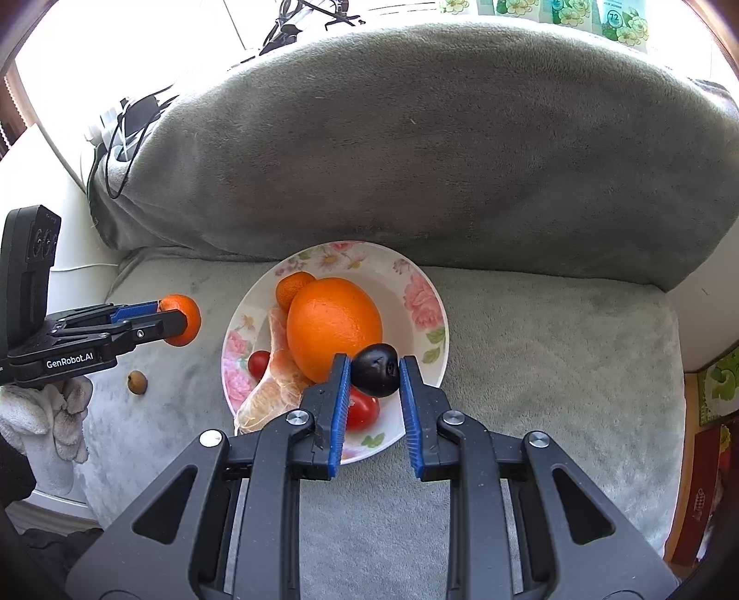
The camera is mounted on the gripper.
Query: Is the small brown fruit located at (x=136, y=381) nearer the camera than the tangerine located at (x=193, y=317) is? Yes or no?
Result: No
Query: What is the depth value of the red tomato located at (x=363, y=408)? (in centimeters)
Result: Its depth is about 15.4 cm.
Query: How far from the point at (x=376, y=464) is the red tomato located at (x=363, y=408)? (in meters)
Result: About 0.054 m, straight-line.
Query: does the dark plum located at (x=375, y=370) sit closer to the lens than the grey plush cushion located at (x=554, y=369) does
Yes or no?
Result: Yes
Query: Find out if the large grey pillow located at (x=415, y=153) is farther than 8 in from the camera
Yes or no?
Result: No
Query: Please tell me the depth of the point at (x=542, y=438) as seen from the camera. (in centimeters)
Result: Around 6.1 cm.
